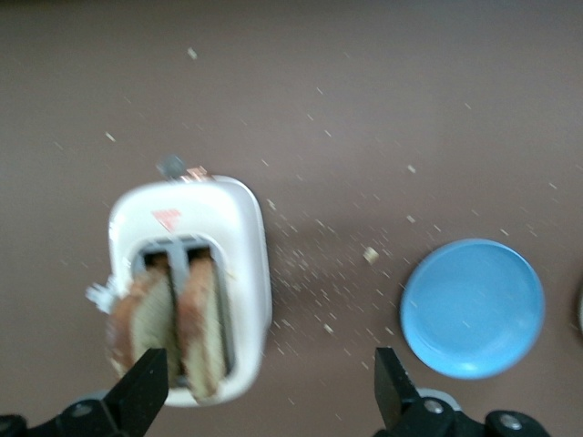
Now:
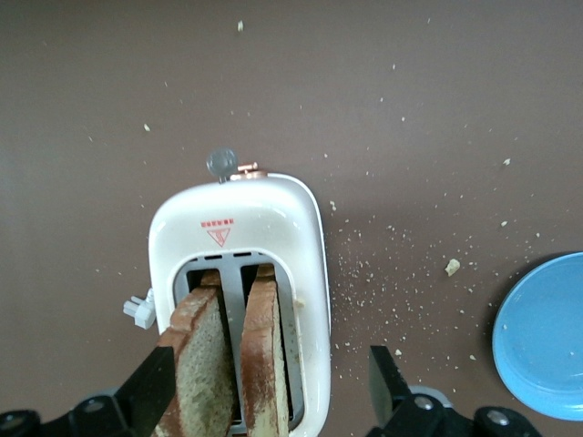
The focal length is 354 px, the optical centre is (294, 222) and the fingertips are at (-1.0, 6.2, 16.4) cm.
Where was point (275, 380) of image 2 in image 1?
[208, 329]
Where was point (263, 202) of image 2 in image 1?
[203, 197]
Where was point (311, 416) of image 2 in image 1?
[243, 367]
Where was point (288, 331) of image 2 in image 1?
[225, 301]
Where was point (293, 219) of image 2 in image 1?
[226, 210]
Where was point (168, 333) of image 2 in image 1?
[126, 298]
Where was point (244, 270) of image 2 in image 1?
[189, 253]
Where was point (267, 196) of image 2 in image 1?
[206, 192]
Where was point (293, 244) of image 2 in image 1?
[228, 230]
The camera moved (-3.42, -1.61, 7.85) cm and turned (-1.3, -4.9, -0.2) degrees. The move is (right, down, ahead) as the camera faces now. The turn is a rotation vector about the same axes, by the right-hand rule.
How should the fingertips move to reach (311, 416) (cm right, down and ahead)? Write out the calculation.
Match in image 1: (243, 367)
Lens distortion: small
Without the rotation = (243, 367) rotated by (1.3, 4.9, 0.2) degrees = (273, 356)
Shift in y = 356 - 416 = -60 px
Pixels from centre = 356 - 222 = 134 px
Depth = (focal length × move down - pixels from centre × move ahead) / shift = (354 × (-1.61) - 134 × 7.85) / (-60) = (-569.94 - 1051.9) / (-60) = -1621.84 / (-60) = 27.0 cm
Right of the camera = (x - centre x) × depth / focal length = (311 - 294) × 27.0 / 354 = 1.3 cm
Down from the camera = (y - centre y) × depth / focal length = (416 - 222) × 27.0 / 354 = 14.8 cm
Offset = (right, down, depth) - fingertips = (1.3, 14.8, 27.0) - (-1.0, 6.2, 16.4) = (2.3, 8.6, 10.6) cm
Between the fingers? no
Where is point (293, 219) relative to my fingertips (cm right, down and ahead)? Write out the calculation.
Match in image 1: (226, 210)
Lens distortion: small
Without the rotation = (226, 210) rotated by (1.3, 4.9, 0.2) degrees = (257, 202)
Shift in x = 257 - 293 = -36 px
Pixels from centre = 257 - 294 = -37 px
Depth = (focal length × move right - pixels from centre × move ahead) / shift = (354 × (-3.42) - (-37) × 7.85) / (-36) = (-1210.68 - (-290.45)) / (-36) = -920.23 / (-36) = 25.6 cm
Right of the camera = (x - centre x) × depth / focal length = (293 - 294) × 25.6 / 354 = -0.1 cm
Down from the camera = (y - centre y) × depth / focal length = (219 - 222) × 25.6 / 354 = -0.2 cm
Offset = (right, down, depth) - fingertips = (-0.1, -0.2, 25.6) - (-1.0, 6.2, 16.4) = (0.9, -6.4, 9.2) cm
Between the fingers? no
